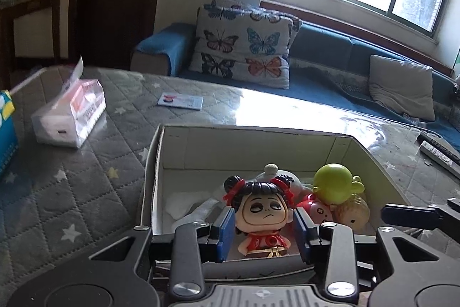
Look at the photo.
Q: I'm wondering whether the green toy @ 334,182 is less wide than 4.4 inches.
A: Yes
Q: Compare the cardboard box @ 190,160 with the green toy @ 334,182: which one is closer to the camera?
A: green toy
